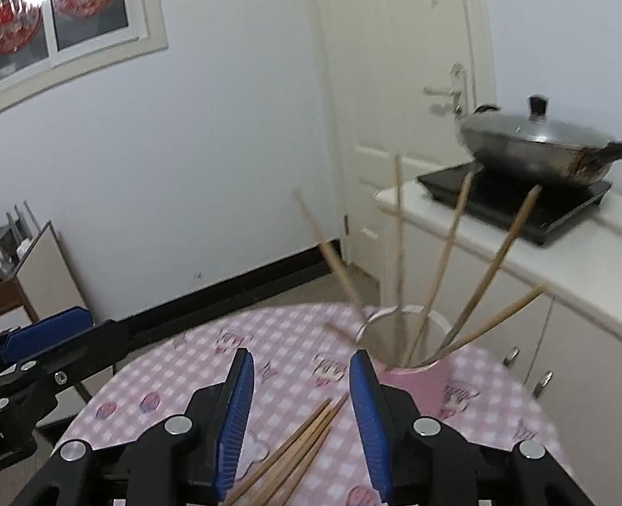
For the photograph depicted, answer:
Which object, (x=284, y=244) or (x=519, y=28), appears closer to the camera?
(x=519, y=28)

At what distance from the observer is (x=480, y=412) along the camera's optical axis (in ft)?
1.017

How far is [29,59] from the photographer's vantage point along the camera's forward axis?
104.1 cm

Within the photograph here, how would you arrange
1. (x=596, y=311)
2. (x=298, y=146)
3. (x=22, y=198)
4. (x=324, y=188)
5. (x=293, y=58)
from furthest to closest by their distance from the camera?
(x=324, y=188)
(x=298, y=146)
(x=293, y=58)
(x=22, y=198)
(x=596, y=311)

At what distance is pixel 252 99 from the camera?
1523 millimetres

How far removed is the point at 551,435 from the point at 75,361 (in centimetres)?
38.7

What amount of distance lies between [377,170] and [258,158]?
1.849 feet

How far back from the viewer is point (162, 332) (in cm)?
165.2

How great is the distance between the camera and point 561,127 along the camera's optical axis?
52.6cm

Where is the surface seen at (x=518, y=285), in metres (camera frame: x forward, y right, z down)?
(0.427, 0.284, 0.041)

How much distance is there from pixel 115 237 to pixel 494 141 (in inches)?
60.39

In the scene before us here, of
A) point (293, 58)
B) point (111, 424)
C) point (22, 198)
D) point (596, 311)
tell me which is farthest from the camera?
point (293, 58)

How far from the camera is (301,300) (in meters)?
1.735

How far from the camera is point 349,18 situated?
1.228 m

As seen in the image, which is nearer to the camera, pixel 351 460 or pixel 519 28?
pixel 351 460

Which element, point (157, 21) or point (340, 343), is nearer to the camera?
point (340, 343)

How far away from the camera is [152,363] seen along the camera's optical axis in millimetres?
441

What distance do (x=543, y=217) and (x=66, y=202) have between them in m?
1.664

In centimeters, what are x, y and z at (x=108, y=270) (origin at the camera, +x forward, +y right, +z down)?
(149.6, -95.7, 7.6)

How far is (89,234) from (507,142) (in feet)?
5.240

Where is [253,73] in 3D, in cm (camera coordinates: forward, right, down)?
(147.5, -25.7, -82.5)

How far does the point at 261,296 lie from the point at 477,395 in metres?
1.541

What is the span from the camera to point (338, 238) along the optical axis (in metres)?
2.006
